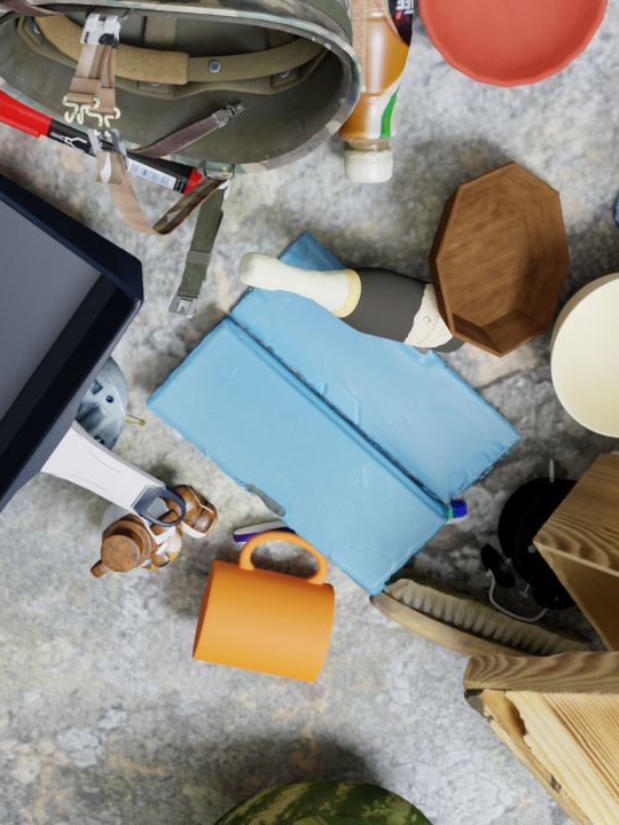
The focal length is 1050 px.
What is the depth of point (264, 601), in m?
0.779
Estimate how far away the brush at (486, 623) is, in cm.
84.4
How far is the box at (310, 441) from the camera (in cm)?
77.7
